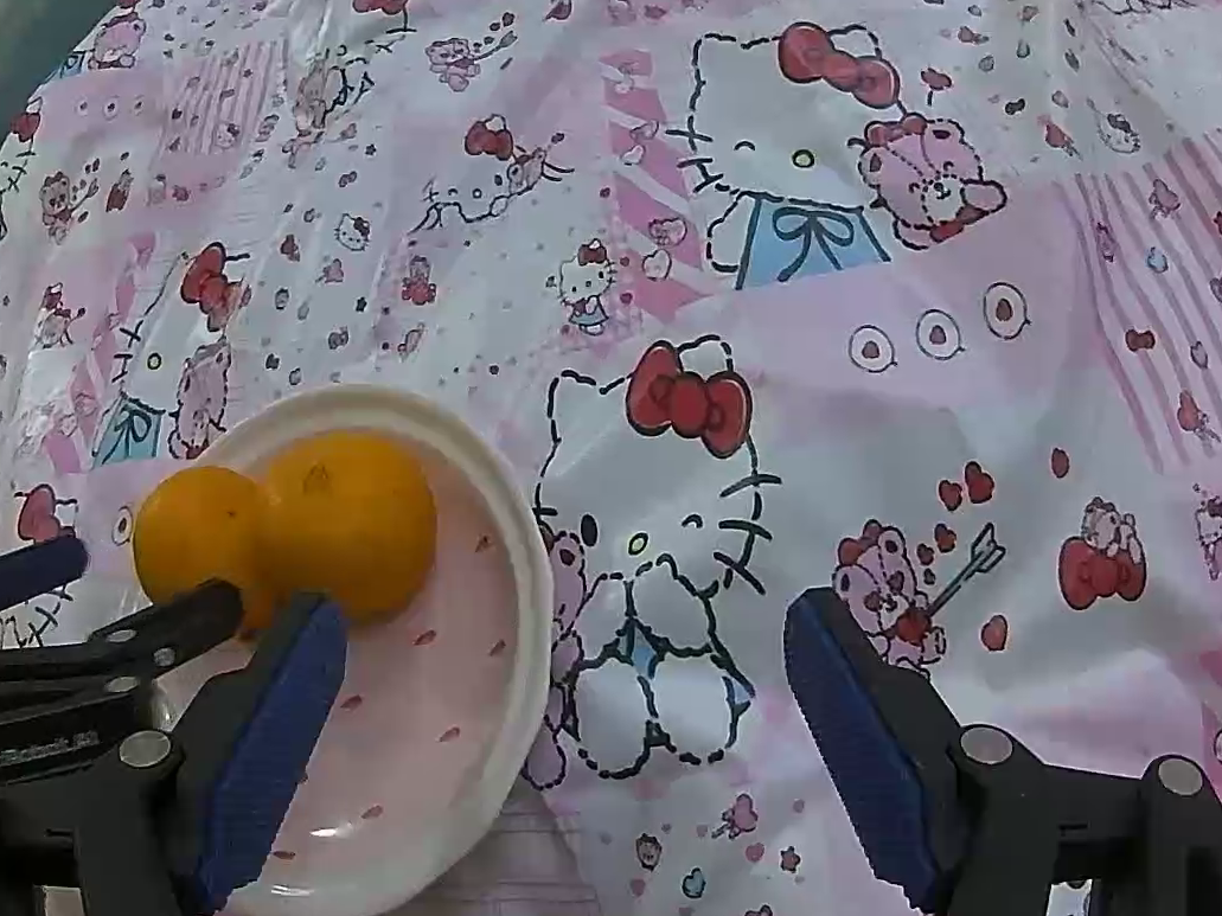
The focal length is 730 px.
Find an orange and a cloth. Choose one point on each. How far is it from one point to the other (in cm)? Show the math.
Orange: pixel (353, 508), depth ≈ 21.8 cm
Cloth: pixel (926, 101), depth ≈ 23.5 cm
Offset across the image ≈ 25.0 cm
Depth offset = 23.5 - 21.8 = 1.7 cm
Total distance = √(offset across the image² + depth offset²) = √(25.0² + 1.7²) = 25.1 cm
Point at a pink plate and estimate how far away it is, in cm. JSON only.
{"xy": [432, 728], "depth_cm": 22.2}
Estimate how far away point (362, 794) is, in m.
0.217
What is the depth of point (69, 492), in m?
0.321
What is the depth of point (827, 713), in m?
0.092
